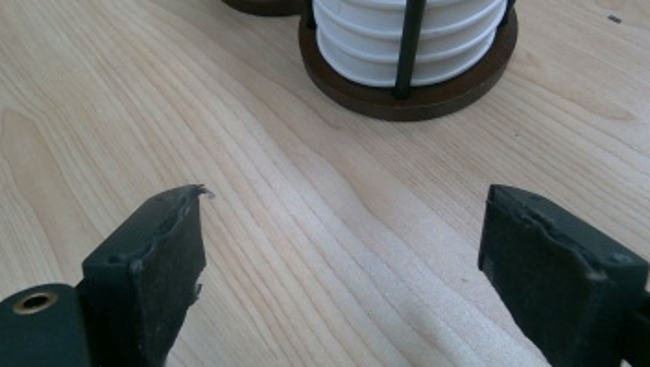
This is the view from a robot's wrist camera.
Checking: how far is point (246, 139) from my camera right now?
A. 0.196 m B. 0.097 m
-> A. 0.196 m
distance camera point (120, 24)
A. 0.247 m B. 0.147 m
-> A. 0.247 m
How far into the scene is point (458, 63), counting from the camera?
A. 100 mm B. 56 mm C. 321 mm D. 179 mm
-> D. 179 mm
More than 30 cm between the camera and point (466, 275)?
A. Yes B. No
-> B. No
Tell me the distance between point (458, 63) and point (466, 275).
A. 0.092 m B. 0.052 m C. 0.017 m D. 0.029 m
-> A. 0.092 m
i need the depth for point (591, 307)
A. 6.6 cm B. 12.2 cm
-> A. 6.6 cm
